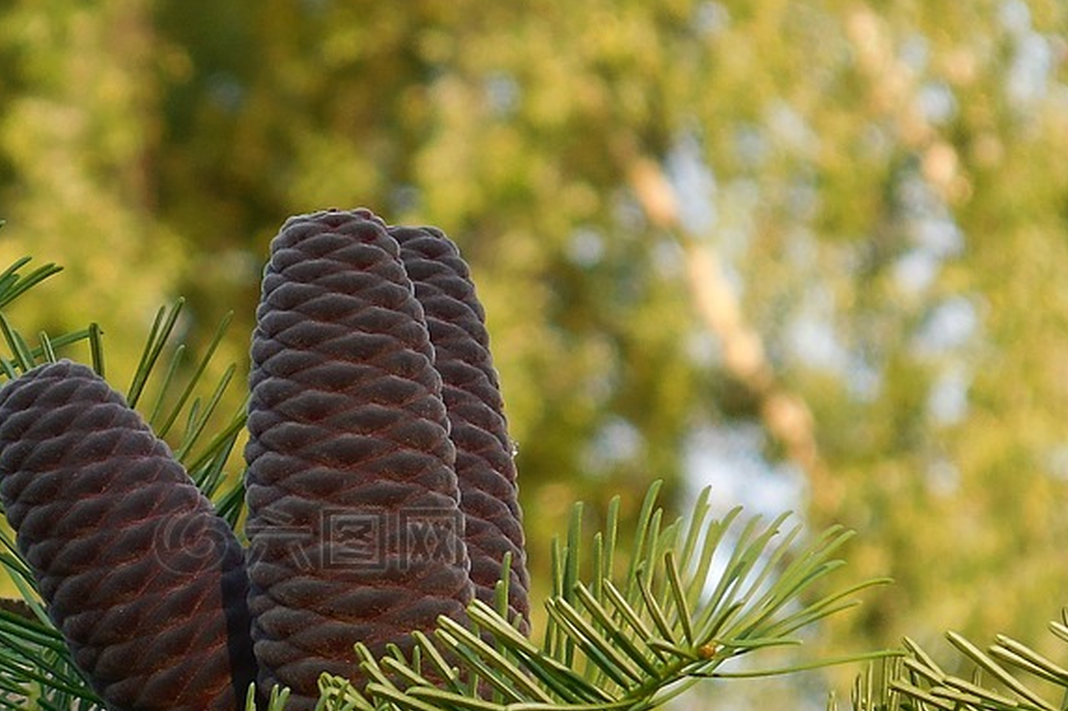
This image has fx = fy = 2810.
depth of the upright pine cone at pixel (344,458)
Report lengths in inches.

23 in

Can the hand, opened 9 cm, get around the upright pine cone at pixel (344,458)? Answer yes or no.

yes

